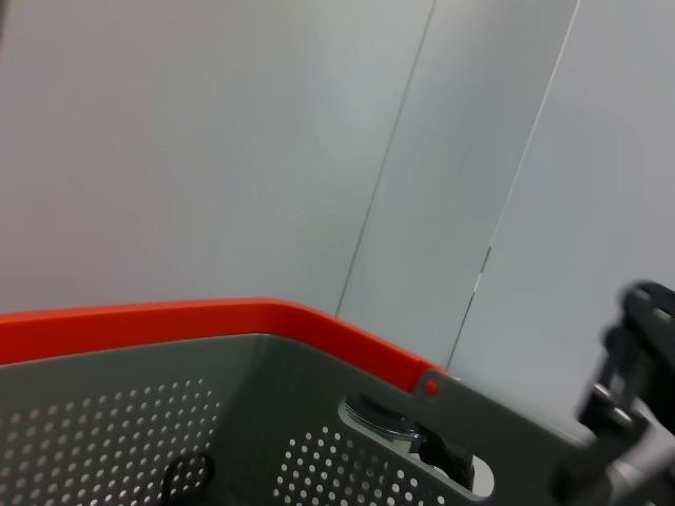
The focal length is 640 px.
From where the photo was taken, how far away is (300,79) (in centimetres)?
49.4

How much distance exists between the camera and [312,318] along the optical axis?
1.481 ft

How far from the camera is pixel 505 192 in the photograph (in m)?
0.946

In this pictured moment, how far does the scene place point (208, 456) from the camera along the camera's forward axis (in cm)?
44.5

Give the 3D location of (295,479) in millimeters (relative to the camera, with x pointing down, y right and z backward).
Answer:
(158, -25, -460)

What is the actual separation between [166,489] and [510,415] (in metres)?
0.224

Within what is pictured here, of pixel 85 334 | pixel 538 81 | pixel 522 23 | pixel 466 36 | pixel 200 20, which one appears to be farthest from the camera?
pixel 538 81

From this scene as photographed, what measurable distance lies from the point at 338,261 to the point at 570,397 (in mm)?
486

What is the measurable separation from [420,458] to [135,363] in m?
0.255

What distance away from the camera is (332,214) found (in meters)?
0.602

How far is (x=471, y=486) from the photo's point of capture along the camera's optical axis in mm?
496

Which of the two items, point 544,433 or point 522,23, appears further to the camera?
point 522,23

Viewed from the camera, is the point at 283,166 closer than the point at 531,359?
Yes

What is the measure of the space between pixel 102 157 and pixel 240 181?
12.2cm

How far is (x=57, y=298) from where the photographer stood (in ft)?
1.312

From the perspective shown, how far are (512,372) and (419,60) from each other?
542 millimetres

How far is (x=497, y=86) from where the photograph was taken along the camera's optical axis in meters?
0.781

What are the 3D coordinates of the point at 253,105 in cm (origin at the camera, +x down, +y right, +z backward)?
(-11.0, -5.6, -46.5)

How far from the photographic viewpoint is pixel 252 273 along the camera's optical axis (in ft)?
1.769

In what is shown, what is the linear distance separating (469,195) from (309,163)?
36.2 cm

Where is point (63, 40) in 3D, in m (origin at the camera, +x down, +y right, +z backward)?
(-0.113, -0.139, -0.338)

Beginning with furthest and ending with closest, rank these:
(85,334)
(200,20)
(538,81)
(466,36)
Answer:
(538,81)
(466,36)
(200,20)
(85,334)

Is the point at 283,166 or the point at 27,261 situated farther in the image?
the point at 283,166
